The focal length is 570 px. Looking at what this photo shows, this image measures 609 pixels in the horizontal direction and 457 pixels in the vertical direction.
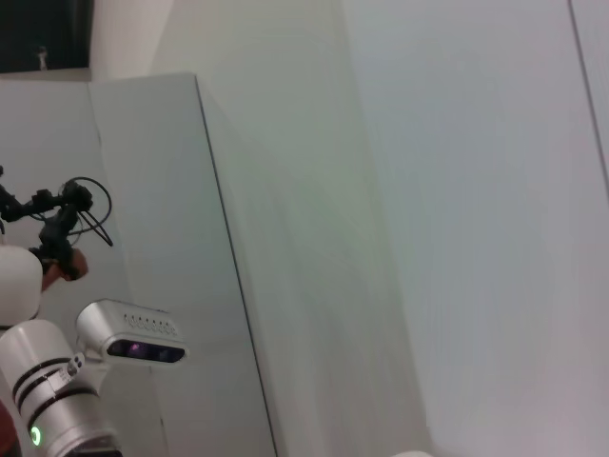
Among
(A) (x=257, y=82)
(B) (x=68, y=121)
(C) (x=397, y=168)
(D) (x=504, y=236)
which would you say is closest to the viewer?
(D) (x=504, y=236)

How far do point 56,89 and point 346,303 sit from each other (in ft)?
3.36

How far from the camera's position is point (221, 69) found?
1491 millimetres

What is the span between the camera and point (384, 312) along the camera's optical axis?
1.03 m

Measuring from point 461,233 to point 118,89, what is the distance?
48.93 inches

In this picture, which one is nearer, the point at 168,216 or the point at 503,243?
the point at 503,243

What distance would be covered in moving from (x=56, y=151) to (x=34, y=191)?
12.4cm

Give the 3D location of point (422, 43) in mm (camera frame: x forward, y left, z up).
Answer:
(672, -129, 217)

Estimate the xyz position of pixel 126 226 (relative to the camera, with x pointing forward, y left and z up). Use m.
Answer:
(1.567, 0.500, 0.012)

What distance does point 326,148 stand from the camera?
3.573 feet

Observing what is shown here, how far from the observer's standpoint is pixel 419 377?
0.81 meters

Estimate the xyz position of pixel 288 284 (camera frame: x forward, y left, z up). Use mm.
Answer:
(1382, 53, -129)

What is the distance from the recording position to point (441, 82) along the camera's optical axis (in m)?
0.65

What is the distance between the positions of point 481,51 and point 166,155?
45.80 inches

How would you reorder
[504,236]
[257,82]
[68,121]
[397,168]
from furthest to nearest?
[68,121] → [257,82] → [397,168] → [504,236]

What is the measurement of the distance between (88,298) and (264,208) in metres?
0.55

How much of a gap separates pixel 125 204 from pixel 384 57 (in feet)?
3.38

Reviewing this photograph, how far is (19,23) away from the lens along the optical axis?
3543mm

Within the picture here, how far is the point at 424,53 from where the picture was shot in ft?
2.20

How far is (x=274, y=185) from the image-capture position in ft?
4.39

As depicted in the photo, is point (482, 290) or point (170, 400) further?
point (170, 400)

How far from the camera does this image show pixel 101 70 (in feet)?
9.92
